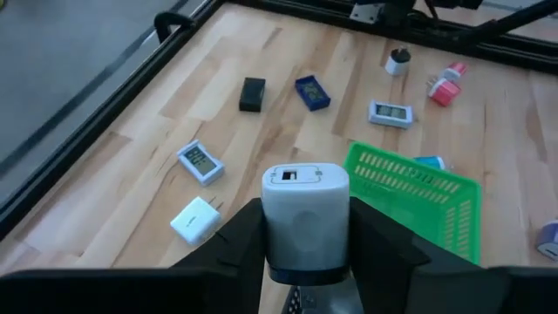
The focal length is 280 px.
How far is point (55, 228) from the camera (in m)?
0.332
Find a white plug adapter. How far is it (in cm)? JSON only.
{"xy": [305, 187], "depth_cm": 8.3}
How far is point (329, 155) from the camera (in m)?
0.399
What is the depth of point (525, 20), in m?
0.462
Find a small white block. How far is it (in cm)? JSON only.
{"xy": [194, 222], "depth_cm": 31.2}
